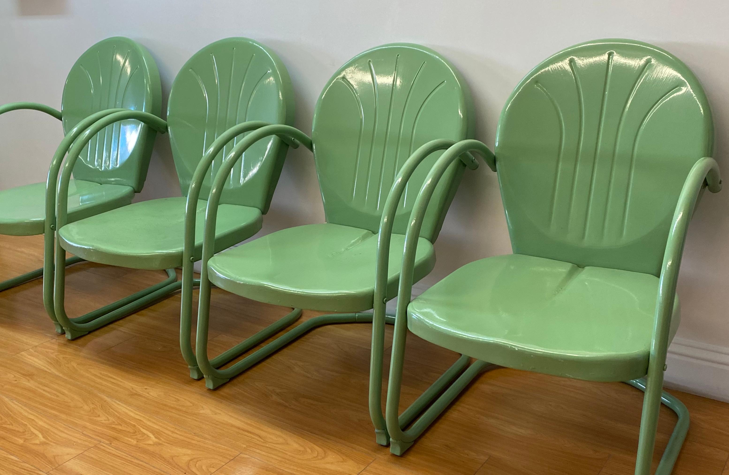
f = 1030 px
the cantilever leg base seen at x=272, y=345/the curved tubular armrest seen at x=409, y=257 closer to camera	curved tubular armrest
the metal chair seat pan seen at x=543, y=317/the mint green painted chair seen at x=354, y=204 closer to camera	metal chair seat pan
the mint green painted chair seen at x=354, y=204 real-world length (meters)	0.86
